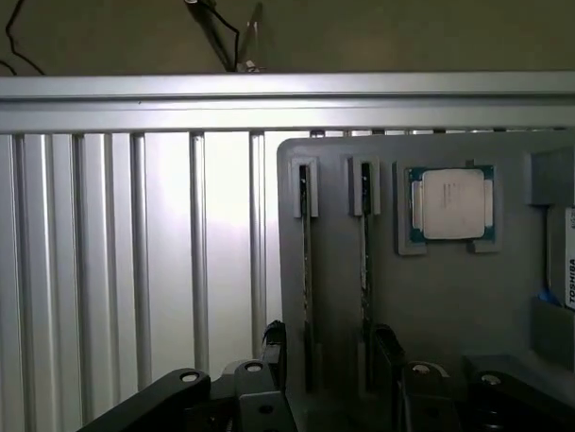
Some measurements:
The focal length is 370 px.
Between the spot at pixel column 362, row 15 and the spot at pixel column 193, row 162, the more distant from the lens is the spot at pixel column 362, row 15.
Comparing the spot at pixel column 477, row 7 with the ram @ column 304, row 257, the nearer to the camera is the ram @ column 304, row 257.
Ranking the spot at pixel column 108, row 8 and the spot at pixel column 179, row 170 by depth, the farther comes out as the spot at pixel column 108, row 8.
Relative to the camera, the spot at pixel column 62, row 211 sits at a depth of 0.248 m.
Measured in 3D, the distance from the spot at pixel column 477, row 7 to the ram @ column 304, row 257 is 1.207 m.
In the real scene, the spot at pixel column 50, row 255 and the spot at pixel column 108, row 8 are separated by 1.130 m, point to point.
